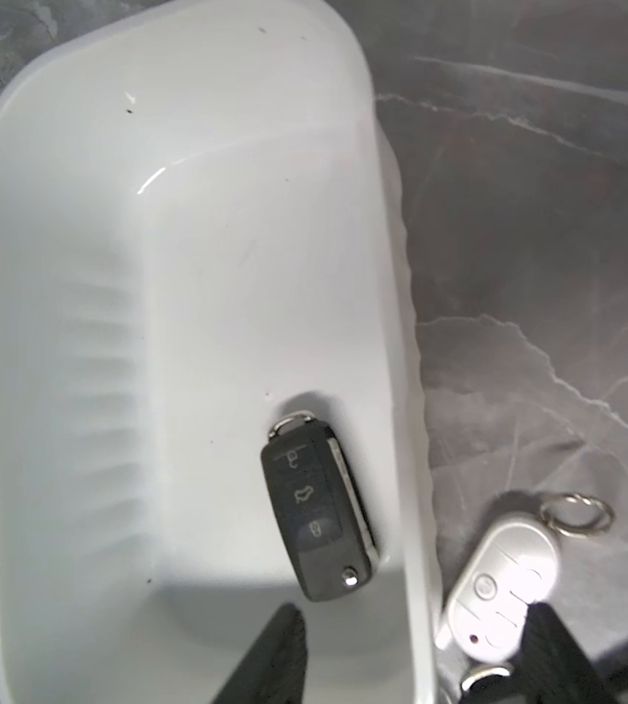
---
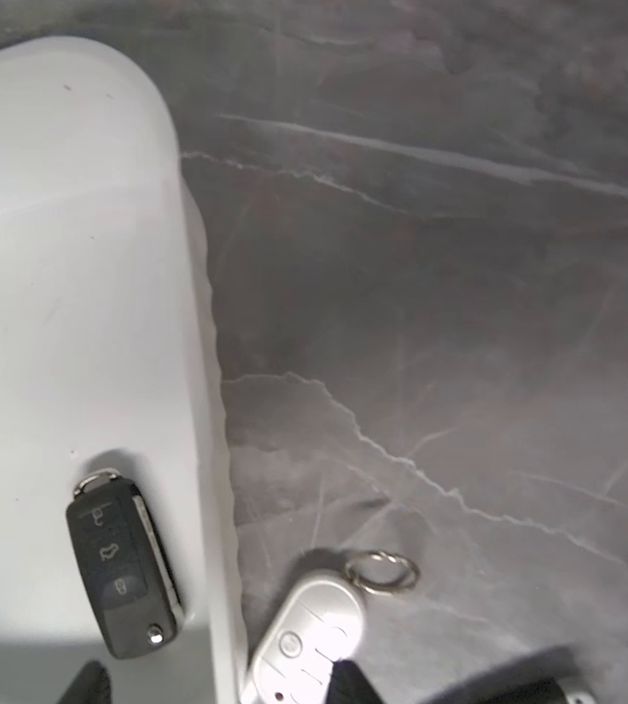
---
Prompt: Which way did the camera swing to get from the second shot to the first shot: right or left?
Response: Left.

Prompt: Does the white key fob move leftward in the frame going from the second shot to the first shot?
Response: No.

